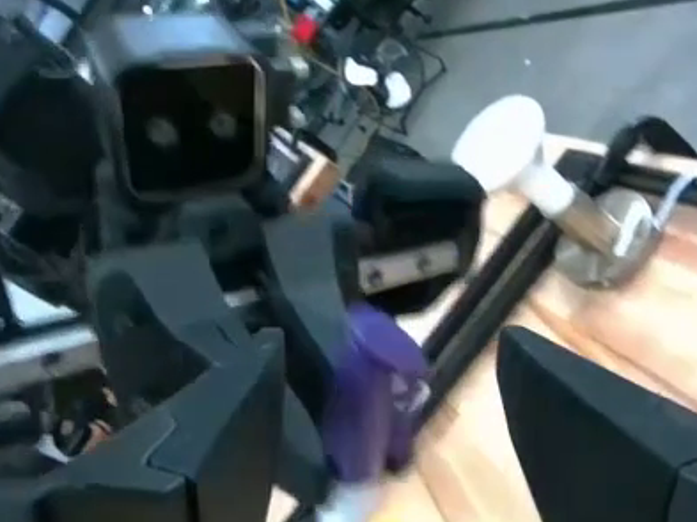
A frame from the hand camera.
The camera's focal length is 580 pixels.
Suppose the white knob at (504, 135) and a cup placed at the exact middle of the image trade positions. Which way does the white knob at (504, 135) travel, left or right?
left
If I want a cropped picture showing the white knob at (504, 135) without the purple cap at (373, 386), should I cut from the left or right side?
left
